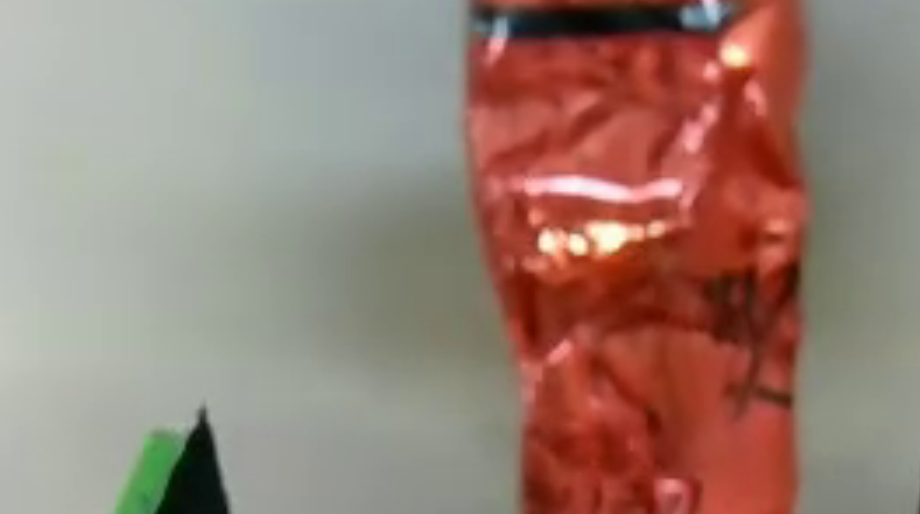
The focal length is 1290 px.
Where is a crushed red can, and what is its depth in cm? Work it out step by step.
Location: (631, 103)
Edges: (478, 209), (807, 202)
Size in pixels = sqrt((807 - 478)^2 + (209 - 202)^2) = 329 px
True size: about 5.5 cm
Distance from the camera = focal length * true size / size in pixels = 1290 * 5.5 / 329 = 21.6 cm
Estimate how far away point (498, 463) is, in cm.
25.2
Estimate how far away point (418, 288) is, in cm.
24.9
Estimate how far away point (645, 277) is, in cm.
20.0
